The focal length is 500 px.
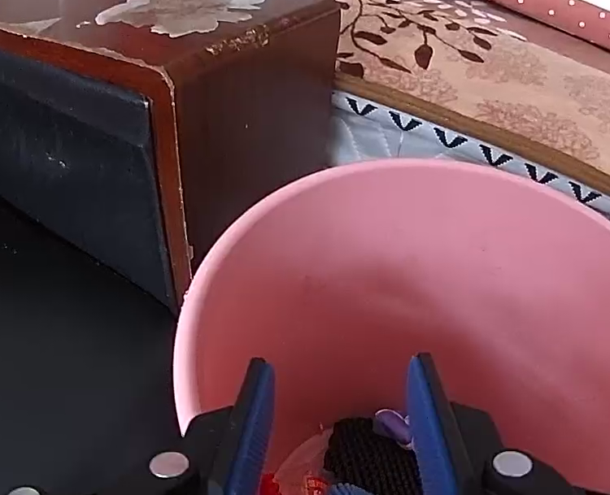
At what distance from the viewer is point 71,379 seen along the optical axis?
0.314 metres

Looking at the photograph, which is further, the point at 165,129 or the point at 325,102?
the point at 325,102

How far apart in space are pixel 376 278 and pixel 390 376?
0.304 ft

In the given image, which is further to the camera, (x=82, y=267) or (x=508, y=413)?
(x=82, y=267)

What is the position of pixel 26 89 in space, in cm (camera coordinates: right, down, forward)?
(-18.8, -10.5, 28.7)

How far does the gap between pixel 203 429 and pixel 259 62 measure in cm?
23.2

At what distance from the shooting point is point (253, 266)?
0.207 metres

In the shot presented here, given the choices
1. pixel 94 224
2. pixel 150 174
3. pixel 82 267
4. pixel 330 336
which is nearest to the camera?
pixel 150 174

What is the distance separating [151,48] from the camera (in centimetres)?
24.2

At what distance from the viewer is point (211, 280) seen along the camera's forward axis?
0.176 metres

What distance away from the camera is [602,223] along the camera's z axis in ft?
0.718

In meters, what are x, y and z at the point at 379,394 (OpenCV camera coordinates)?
(0.052, 0.105, 0.344)

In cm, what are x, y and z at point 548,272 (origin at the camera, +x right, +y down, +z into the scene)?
(13.2, 1.4, 24.9)

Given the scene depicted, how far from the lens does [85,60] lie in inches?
9.62

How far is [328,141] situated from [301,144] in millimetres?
90

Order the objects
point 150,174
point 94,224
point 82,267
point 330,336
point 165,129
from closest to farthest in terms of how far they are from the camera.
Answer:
point 165,129, point 150,174, point 330,336, point 94,224, point 82,267

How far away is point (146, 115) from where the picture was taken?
0.784 feet

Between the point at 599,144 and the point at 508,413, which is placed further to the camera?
the point at 599,144

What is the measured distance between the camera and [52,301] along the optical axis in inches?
14.08

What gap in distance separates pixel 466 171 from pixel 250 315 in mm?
128

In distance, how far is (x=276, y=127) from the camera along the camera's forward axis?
0.328 metres

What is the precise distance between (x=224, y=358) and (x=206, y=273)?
1.30 inches

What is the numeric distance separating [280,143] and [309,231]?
127 mm
